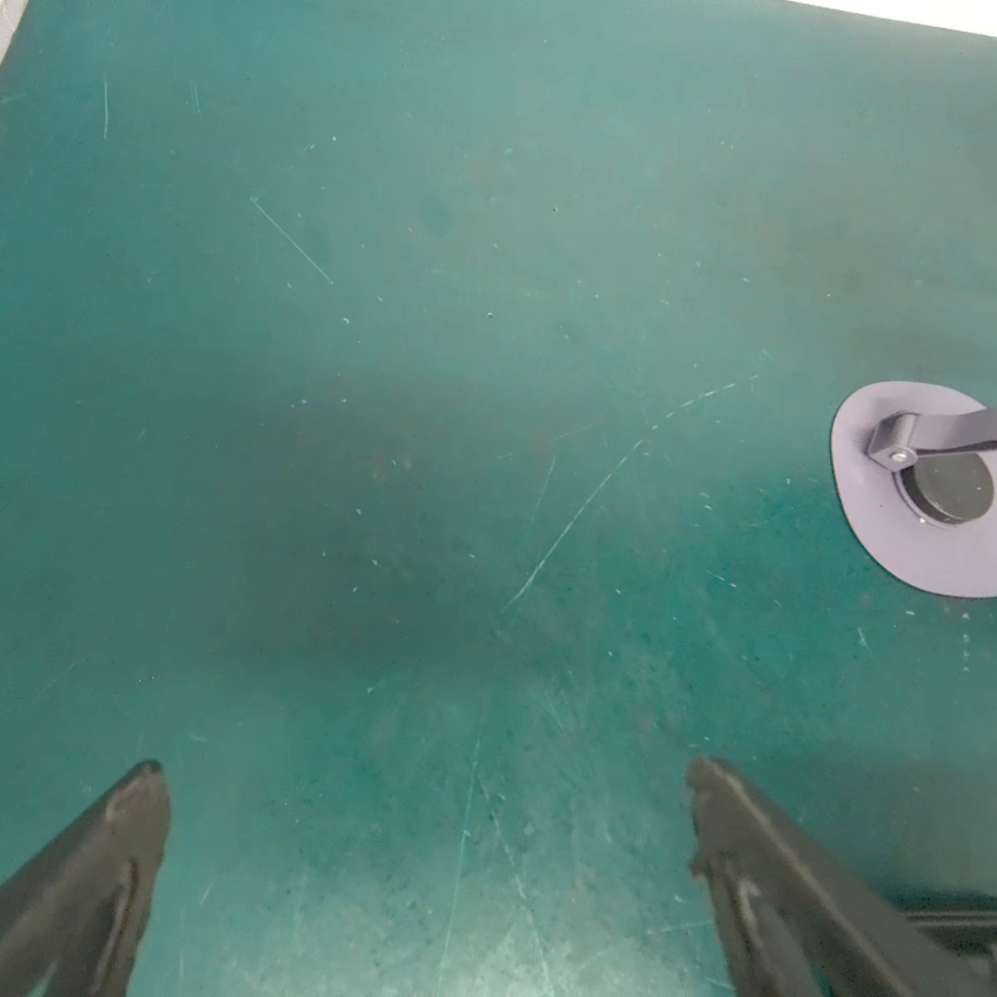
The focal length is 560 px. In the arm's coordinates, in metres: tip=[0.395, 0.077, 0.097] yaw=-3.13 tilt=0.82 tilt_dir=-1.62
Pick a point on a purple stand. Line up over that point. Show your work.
Purple stand: pixel (979, 558)
Where the gripper would land: (405, 756)
Offset right in the picture ≈ 0.217 m
Offset up in the picture ≈ 0.060 m
Picture right, in the arm's axes = (cos(yaw), sin(yaw)) = (cos(-3.13), sin(-3.13)) = (-1.000, -0.012)
Picture up, in the arm's axes = (-sin(yaw), cos(yaw)) = (0.012, -1.000)
Move = offset right · picture right + offset up · picture up = 0.217 · (-1.000, -0.012) + 0.060 · (0.012, -1.000) = (-0.216, -0.063) m
Target = tip + move = (0.395, 0.077) + (-0.216, -0.063) = (0.179, 0.014) m
Length of the move = √((-0.216)² + (-0.063)²) = 0.225 m
Already lined up (within 0.02 m)? 0.225 ≥ 0.02, so no
